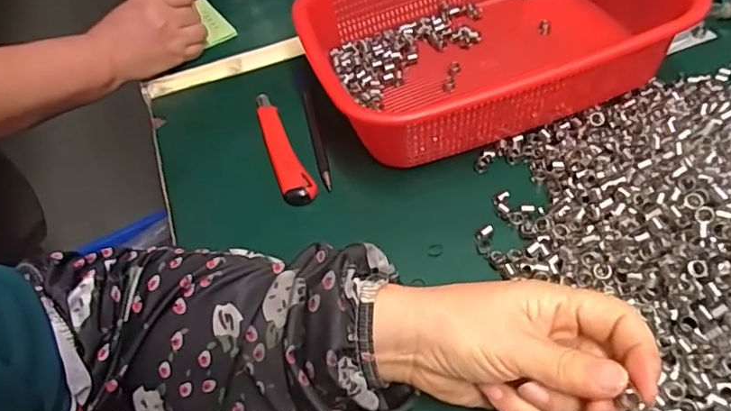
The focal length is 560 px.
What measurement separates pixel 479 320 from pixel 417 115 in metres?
0.157

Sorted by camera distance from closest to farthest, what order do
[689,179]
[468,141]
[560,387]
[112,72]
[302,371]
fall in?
[560,387], [302,371], [689,179], [468,141], [112,72]

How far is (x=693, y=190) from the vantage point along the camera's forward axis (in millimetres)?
347

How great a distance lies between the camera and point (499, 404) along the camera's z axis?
268mm

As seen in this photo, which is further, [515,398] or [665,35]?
[665,35]

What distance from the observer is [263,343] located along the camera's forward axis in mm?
289

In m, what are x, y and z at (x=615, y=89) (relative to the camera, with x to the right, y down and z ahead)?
(0.194, -0.090, 0.440)

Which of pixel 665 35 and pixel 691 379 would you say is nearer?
pixel 691 379

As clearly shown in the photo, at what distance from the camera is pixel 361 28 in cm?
53.2

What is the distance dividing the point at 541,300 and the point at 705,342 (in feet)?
0.389

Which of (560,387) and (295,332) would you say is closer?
(560,387)

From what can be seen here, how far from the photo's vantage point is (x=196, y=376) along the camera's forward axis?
299 mm

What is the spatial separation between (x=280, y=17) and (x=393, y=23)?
24.3 centimetres

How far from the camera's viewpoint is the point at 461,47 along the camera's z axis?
1.661 ft

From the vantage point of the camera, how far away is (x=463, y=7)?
1.780 feet

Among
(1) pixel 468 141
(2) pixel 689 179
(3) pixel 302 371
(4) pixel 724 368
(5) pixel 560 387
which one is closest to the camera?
(5) pixel 560 387

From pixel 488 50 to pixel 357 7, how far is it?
0.417 ft

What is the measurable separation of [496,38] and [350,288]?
0.331 meters

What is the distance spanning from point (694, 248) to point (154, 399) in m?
0.320

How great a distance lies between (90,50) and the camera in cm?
50.8

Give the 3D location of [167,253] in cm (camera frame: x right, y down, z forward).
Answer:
(-11.6, 2.8, 32.7)

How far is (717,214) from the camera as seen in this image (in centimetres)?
33.4

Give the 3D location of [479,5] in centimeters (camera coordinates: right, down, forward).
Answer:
(10.9, -19.2, 54.4)
